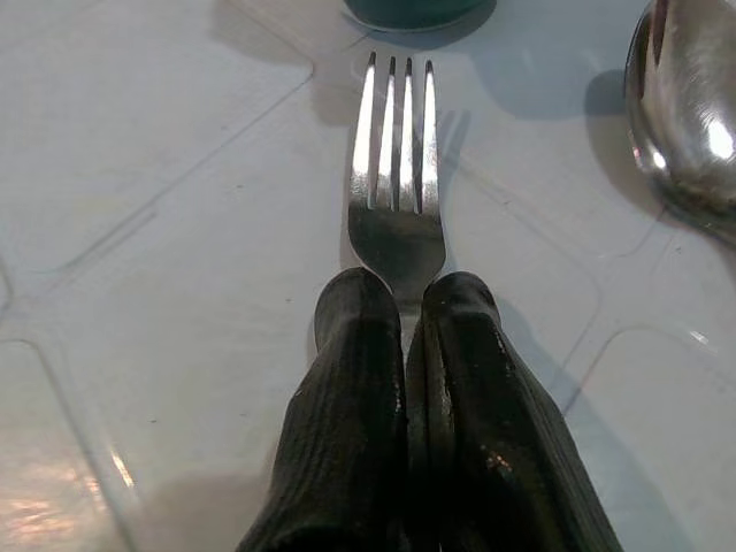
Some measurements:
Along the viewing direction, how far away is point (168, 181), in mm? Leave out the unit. 127
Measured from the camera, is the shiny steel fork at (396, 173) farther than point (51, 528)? yes
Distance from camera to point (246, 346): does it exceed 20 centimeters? no
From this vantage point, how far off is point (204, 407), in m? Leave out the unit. 0.098
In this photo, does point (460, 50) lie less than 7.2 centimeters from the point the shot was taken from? no
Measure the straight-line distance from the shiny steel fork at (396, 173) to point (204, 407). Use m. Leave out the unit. 0.076
